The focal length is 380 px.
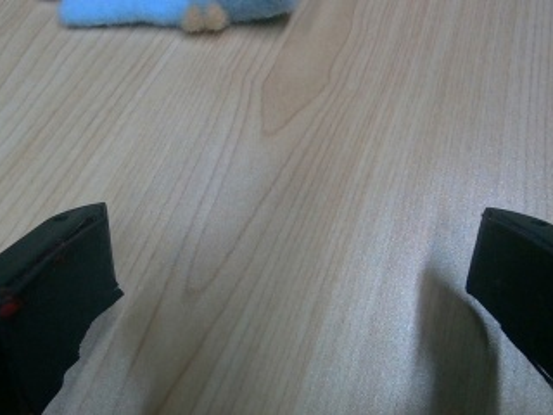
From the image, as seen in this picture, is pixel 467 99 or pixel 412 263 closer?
pixel 412 263

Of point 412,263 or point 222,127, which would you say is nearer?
point 412,263

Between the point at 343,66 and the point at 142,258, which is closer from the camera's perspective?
the point at 142,258

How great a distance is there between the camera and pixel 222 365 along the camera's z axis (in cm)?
9.3

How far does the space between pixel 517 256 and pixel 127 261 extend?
96 millimetres

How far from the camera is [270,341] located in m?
0.096

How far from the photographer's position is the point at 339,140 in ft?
0.416

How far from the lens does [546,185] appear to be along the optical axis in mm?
118

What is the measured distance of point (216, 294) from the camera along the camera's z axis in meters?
0.102

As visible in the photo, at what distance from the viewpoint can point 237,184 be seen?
0.119m

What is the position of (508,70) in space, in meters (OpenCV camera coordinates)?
(0.085, -0.051, 0.142)

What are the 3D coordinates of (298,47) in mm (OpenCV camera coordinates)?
(8, -64, 150)

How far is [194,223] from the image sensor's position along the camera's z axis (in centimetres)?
11.3

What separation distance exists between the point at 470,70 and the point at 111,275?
0.141 metres

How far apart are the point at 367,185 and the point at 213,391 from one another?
73 mm

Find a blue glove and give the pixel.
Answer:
(151, 12)

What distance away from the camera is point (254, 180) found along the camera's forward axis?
0.120 metres

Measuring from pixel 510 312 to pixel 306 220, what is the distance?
0.055m
